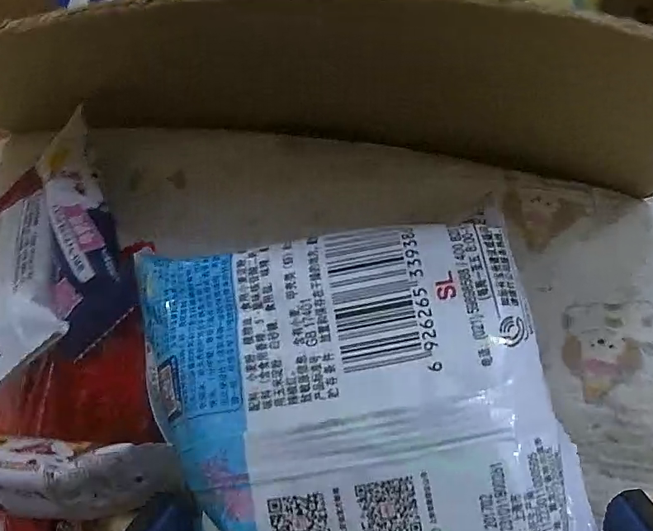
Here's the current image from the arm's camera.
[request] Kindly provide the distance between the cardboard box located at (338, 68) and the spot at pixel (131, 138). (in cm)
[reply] The distance is about 10.7 centimeters.
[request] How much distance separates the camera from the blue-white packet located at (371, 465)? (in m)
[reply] 0.074 meters.
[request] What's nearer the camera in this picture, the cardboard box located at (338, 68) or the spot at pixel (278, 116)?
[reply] The cardboard box located at (338, 68) is closest.
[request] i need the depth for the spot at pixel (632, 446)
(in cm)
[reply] Approximately 10.5 centimeters.
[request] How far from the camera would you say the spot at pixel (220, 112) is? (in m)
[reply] That's 0.151 meters.
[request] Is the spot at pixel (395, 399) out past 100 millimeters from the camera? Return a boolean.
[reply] False
